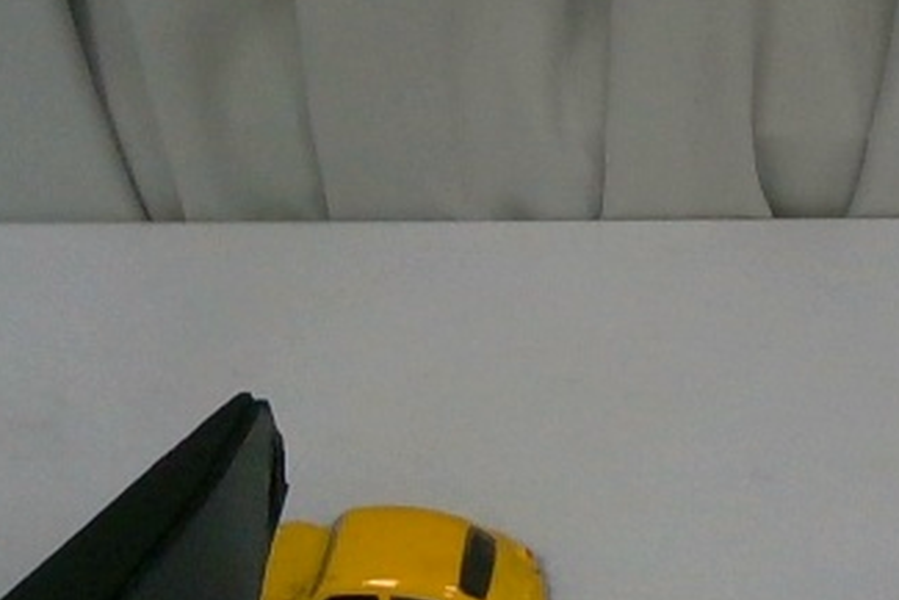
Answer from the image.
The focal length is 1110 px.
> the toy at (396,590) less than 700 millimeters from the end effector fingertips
Yes
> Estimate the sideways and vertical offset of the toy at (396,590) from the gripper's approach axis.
Left: 68 millimeters, down: 224 millimeters
